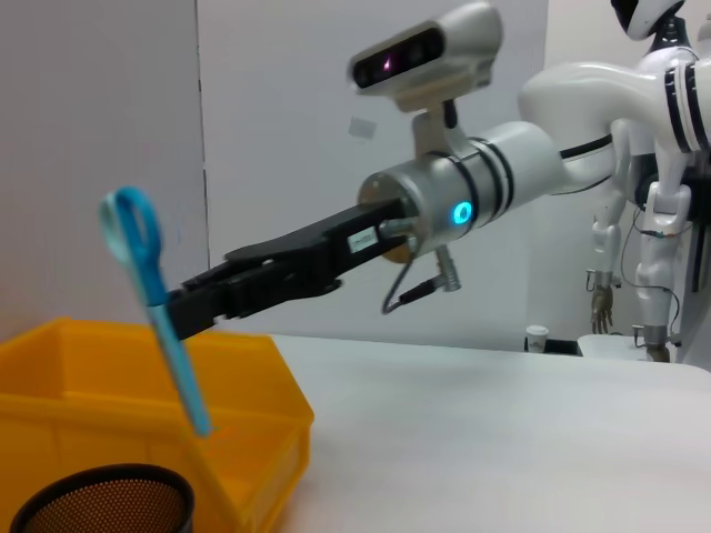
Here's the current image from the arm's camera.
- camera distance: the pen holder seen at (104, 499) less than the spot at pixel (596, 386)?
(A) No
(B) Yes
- B
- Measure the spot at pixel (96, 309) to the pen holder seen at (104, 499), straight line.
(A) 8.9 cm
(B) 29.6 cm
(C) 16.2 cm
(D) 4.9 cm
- B
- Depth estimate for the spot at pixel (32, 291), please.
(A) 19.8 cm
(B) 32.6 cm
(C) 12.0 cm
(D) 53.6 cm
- D
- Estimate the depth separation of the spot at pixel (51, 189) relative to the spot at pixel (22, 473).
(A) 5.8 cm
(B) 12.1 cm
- B
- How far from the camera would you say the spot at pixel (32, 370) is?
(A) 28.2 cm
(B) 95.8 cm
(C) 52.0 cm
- C
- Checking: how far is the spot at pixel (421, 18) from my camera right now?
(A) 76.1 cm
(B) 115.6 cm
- A
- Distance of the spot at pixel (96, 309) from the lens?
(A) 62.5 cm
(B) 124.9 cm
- A
